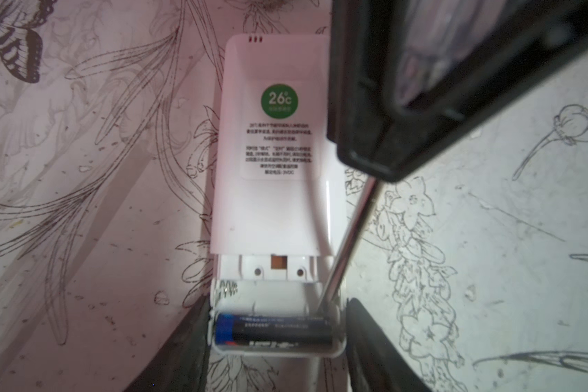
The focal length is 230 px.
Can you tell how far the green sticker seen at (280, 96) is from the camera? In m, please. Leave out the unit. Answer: 0.099
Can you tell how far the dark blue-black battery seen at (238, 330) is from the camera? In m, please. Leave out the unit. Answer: 0.085
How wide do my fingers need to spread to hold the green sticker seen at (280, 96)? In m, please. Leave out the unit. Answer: 0.016
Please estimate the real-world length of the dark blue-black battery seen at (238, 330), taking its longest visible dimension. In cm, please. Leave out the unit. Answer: 4.3
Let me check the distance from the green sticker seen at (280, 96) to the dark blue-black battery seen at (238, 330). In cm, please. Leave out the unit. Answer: 8.7
